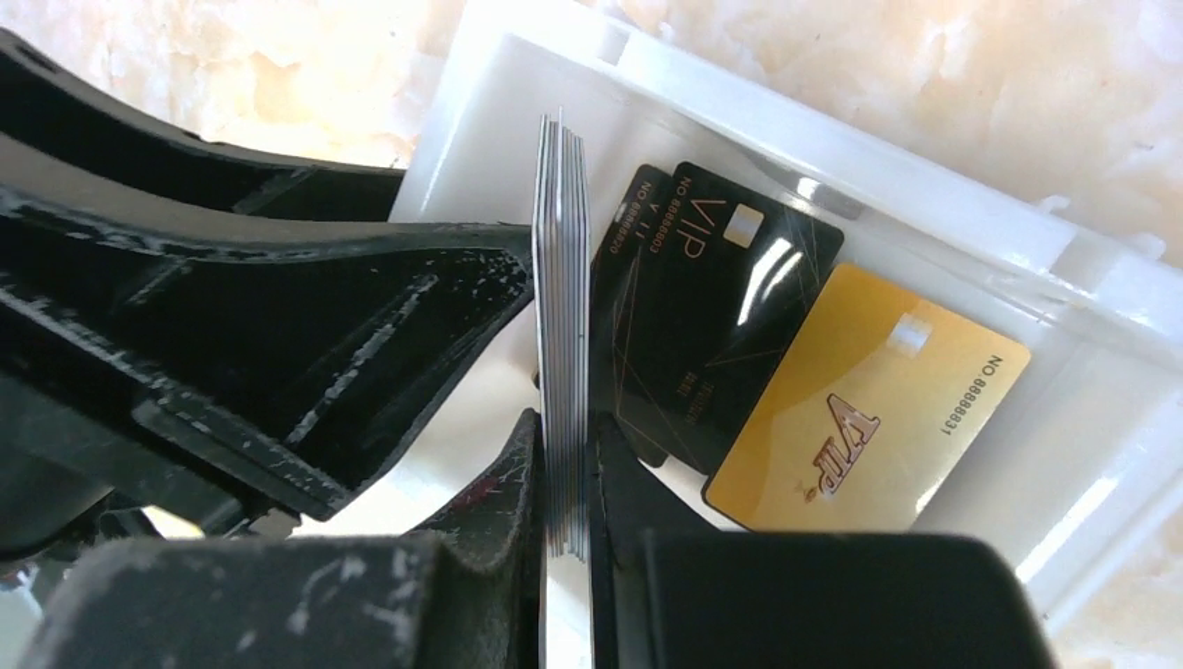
Test: the black credit card seen at [733, 261] width greater than 7 cm?
Answer:
no
Checking: how far is the black credit card seen at [733, 261] from my camera right now? Roughly is fine.
Answer:
approximately 18 cm
What size is the black credit card seen at [733, 261] along its longest edge? Roughly is fine.
Answer:
approximately 9 cm
